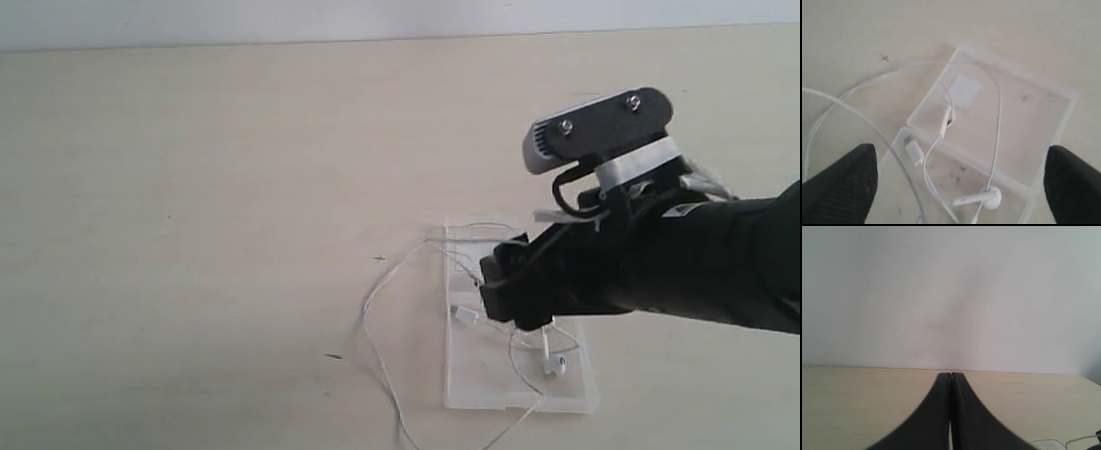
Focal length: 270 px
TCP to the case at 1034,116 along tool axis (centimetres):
11
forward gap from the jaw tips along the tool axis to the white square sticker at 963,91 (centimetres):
13
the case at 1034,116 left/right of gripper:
right
